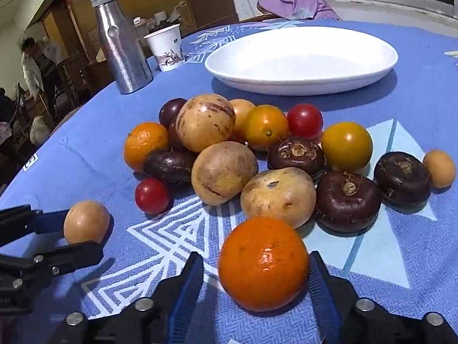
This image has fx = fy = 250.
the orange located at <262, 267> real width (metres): 0.043
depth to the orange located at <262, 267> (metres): 0.102
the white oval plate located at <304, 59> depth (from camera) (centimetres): 31.7
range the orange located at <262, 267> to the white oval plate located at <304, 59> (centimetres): 32.1
